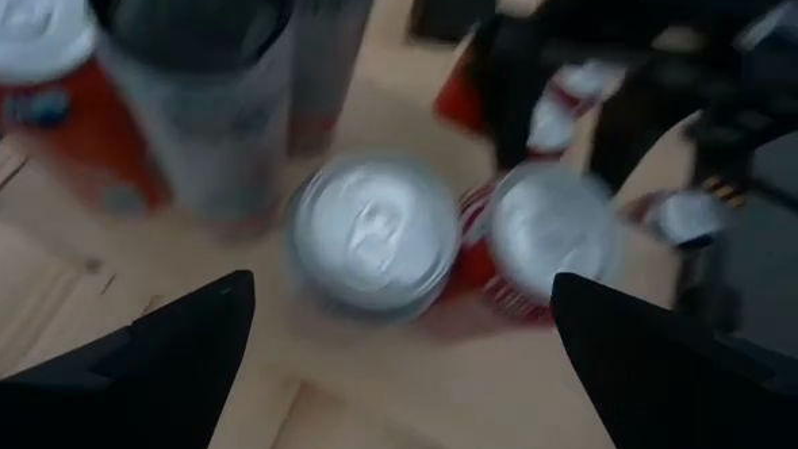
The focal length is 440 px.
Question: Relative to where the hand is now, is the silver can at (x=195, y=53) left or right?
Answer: left

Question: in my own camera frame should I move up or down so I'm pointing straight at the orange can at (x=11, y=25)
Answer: up

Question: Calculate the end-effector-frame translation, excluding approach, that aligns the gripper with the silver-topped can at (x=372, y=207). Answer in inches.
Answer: 0.3 to the left, 0.3 up

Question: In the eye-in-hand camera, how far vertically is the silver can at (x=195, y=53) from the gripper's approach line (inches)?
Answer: 2.2 up

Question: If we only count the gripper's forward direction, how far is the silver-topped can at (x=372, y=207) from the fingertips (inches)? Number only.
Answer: 1.8

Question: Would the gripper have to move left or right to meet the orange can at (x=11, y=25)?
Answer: left

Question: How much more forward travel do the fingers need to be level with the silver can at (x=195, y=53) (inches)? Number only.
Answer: 1.2

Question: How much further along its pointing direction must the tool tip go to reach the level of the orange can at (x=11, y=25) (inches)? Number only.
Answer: 2.3

